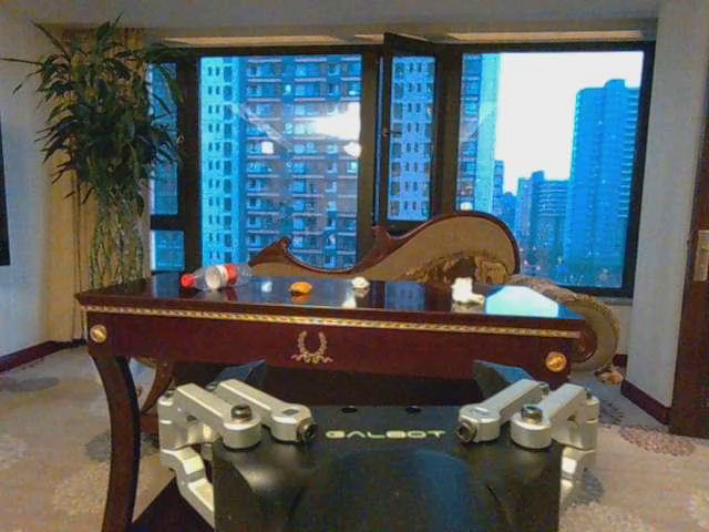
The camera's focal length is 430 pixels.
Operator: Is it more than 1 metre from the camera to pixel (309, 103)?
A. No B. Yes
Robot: B. Yes
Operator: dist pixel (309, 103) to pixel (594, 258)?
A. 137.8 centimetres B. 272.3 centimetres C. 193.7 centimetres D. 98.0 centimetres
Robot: C. 193.7 centimetres
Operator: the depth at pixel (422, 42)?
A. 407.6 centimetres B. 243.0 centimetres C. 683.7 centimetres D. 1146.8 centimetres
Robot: B. 243.0 centimetres
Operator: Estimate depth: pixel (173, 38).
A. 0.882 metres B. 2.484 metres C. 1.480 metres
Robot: B. 2.484 metres
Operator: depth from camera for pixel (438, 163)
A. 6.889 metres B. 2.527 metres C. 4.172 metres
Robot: B. 2.527 metres
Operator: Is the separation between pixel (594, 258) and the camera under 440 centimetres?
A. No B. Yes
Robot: B. Yes
